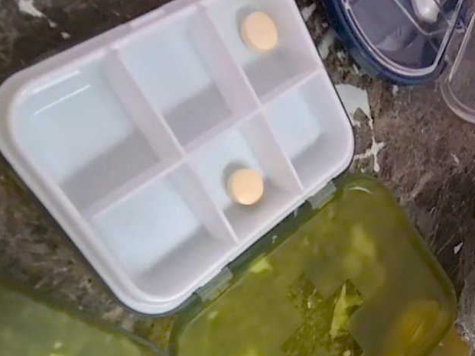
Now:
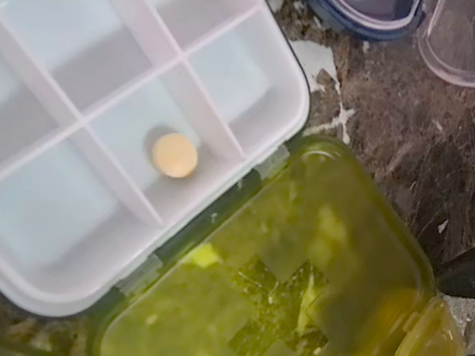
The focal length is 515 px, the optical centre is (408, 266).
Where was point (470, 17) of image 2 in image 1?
out of view
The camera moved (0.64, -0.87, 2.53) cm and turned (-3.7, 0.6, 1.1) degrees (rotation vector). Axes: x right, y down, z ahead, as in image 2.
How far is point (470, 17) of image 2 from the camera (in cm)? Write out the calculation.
Match in image 1: out of view, so can't triangulate
Depth by eye ≈ 22.6 cm
